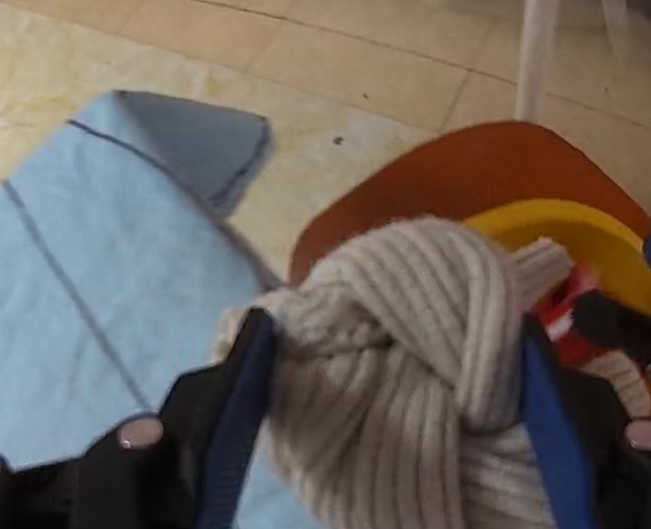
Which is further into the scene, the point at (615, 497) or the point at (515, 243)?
the point at (515, 243)

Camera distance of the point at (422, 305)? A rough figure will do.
4 inches

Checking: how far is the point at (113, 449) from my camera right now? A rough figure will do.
3 inches

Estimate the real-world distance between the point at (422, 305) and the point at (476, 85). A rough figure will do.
45 inches

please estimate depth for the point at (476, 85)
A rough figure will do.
45 inches

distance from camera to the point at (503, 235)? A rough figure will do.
14 inches

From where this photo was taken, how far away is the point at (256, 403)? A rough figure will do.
4 inches

